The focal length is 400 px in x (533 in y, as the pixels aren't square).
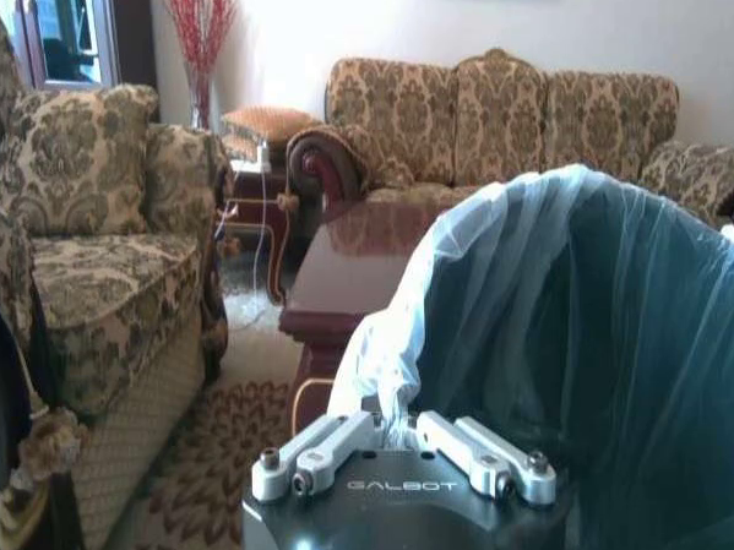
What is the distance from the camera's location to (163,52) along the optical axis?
2.526 m

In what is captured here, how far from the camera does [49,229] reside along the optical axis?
1080mm

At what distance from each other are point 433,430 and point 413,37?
263.0 centimetres

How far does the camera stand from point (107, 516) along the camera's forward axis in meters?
0.856

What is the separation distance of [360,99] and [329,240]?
149.6cm

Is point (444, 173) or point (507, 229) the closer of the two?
point (507, 229)

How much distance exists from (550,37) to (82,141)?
2.524 m

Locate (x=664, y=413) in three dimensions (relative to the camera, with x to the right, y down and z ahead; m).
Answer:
(0.162, 0.056, 0.214)

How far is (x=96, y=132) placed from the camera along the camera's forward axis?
113.7 centimetres

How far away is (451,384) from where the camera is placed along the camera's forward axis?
217 millimetres

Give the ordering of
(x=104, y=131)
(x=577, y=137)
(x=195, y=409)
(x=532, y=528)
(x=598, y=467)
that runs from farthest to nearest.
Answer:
(x=577, y=137) > (x=195, y=409) > (x=104, y=131) > (x=598, y=467) > (x=532, y=528)

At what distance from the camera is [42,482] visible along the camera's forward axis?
0.643 m

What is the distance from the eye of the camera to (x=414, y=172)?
2284 millimetres

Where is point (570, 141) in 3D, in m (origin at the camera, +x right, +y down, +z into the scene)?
(1.165, -0.575, 2.265)

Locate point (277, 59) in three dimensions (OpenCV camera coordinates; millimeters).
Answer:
(-569, -1030, 2524)

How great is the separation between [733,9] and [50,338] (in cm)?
354.4

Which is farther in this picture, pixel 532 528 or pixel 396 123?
pixel 396 123

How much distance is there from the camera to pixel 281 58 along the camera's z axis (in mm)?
2522

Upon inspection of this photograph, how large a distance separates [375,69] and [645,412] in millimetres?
2259

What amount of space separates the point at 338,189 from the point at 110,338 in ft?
3.736

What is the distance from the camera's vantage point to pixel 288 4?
2.454 meters

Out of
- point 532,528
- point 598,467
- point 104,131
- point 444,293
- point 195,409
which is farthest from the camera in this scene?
point 195,409

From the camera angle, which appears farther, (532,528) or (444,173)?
(444,173)
